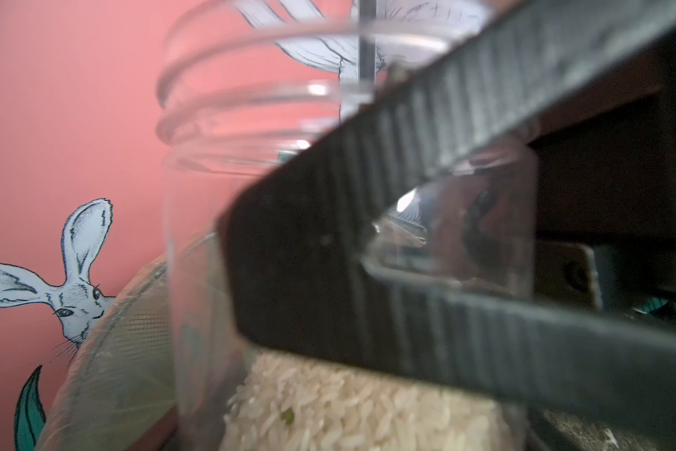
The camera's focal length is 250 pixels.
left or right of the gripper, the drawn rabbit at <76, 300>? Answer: left
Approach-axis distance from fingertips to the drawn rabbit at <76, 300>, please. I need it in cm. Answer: 19.8
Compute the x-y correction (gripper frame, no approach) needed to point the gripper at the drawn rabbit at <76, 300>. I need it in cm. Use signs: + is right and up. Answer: (-36.7, -15.7)
